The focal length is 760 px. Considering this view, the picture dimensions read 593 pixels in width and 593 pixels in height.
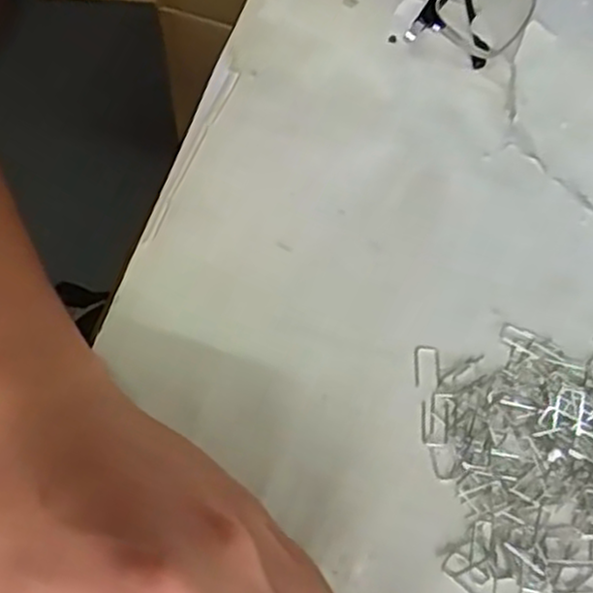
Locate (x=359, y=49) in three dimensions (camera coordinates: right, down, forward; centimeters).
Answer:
(2.8, -11.1, 33.9)

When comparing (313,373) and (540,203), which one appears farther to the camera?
(540,203)

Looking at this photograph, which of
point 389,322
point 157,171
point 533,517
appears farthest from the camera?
point 157,171

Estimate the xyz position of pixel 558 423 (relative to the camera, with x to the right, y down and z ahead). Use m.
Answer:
(0.088, 0.043, 0.265)

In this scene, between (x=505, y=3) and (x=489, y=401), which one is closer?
(x=489, y=401)

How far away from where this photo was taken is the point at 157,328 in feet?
0.913

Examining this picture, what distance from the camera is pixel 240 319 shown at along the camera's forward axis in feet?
0.926

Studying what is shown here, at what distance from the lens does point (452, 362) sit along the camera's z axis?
27.7cm

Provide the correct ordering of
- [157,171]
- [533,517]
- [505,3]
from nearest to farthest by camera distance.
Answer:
[533,517]
[505,3]
[157,171]

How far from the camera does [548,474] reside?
0.258 metres

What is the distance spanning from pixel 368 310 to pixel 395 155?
0.068 metres

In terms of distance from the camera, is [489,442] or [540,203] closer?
[489,442]

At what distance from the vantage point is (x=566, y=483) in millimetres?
257

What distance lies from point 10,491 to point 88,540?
3.1 centimetres

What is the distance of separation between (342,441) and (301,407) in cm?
1.8

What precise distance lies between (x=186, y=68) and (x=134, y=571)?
0.689m

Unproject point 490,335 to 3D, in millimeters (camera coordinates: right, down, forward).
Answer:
(70, 14, 282)

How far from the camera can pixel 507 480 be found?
0.847ft

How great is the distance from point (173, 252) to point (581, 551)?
17.4cm

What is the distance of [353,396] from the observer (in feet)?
0.886

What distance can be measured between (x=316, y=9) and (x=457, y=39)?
0.066 m

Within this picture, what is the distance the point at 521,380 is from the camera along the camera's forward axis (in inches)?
10.77

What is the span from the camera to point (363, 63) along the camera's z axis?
1.100 feet
